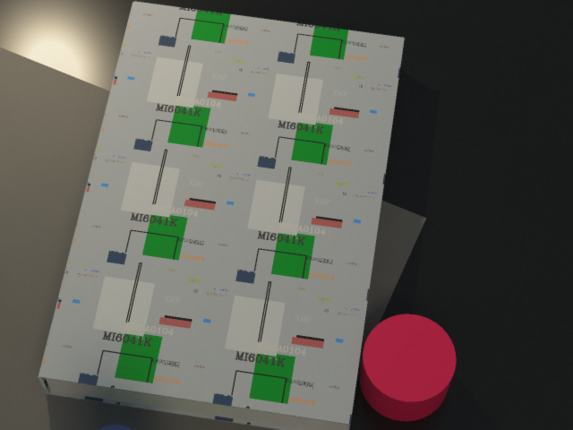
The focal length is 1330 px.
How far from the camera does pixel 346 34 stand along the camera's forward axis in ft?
2.65

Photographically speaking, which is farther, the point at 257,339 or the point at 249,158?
the point at 249,158

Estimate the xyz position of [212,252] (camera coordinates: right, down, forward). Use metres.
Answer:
(-0.041, 0.021, 0.743)

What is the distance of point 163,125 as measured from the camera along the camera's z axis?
30.65 inches

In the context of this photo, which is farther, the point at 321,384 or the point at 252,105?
the point at 252,105

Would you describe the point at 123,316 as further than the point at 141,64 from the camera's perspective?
No

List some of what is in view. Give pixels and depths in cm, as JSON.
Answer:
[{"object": "cylinder", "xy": [406, 367], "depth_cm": 70.9}]

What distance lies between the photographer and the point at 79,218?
752mm

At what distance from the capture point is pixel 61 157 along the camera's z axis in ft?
2.63

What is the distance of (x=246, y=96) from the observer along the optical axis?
788 millimetres

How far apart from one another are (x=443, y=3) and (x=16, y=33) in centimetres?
27.3

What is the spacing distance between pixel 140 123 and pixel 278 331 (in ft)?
0.51

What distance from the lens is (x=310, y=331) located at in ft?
2.37

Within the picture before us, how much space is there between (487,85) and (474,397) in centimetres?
20.4

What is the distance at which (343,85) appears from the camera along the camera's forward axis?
2.598 ft

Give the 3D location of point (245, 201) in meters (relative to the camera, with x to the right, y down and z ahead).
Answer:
(-0.023, -0.008, 0.757)

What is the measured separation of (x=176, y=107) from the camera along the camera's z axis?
784mm

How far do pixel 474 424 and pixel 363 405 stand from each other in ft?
0.20
